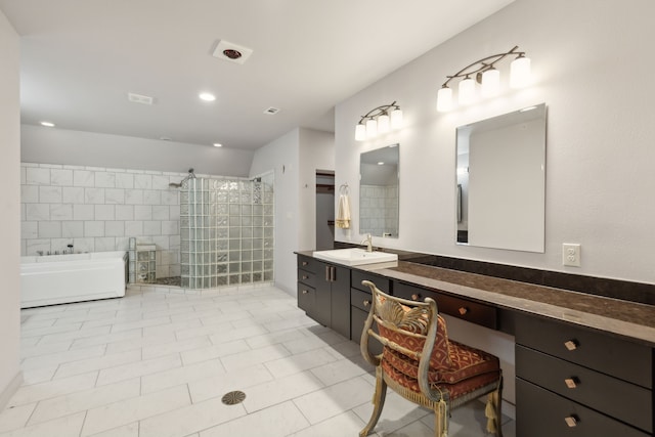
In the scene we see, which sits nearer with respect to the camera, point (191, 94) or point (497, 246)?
point (497, 246)

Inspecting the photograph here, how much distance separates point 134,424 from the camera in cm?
173

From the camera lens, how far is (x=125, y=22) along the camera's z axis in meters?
1.98

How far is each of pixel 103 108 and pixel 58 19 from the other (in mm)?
1804

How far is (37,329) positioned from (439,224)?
409 centimetres

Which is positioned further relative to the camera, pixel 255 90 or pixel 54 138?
pixel 54 138

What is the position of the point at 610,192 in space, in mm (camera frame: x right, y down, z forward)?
(1331, -120, 1431)

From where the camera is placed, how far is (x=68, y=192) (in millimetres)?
4816

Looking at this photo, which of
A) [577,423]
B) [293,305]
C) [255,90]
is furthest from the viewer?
[293,305]

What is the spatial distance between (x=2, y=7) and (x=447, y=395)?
326cm

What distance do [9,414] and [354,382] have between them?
6.90ft

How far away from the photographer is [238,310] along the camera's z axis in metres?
3.79

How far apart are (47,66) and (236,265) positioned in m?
3.21

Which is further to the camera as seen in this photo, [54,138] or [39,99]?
[54,138]

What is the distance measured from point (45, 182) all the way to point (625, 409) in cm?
658

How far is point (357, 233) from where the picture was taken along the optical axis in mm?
3186

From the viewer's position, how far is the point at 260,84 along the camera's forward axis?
2918mm

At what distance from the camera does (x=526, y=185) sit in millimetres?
1756

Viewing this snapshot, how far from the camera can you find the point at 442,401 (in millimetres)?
1331

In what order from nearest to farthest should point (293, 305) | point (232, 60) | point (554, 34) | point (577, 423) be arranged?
point (577, 423) < point (554, 34) < point (232, 60) < point (293, 305)

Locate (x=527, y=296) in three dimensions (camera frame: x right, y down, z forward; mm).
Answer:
(967, 376, 1470)

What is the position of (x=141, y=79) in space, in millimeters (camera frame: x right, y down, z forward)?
(-1702, -1275, 2787)

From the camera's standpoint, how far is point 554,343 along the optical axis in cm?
118
